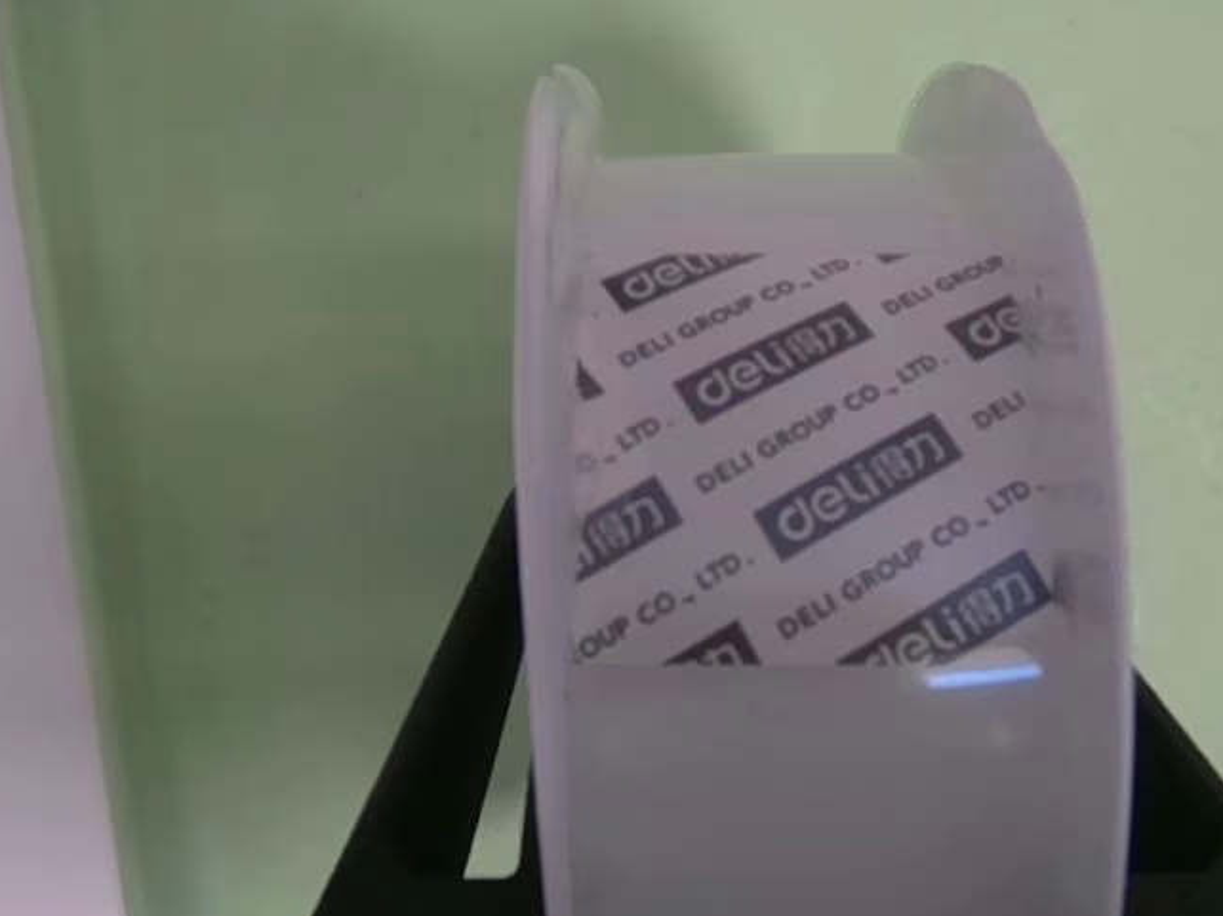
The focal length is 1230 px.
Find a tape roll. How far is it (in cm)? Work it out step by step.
Pixel: (833, 648)
Edges: (524, 640), (1129, 621)
Size in the image = √((1129 - 524)² + (640 - 621)²) = 605 px
Real size ≈ 3.7 cm
Depth = focal length · real size / size in the image = 1230 · 3.7 / 605 = 7.5 cm
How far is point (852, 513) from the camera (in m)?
0.078
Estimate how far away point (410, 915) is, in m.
0.081
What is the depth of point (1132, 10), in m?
0.165
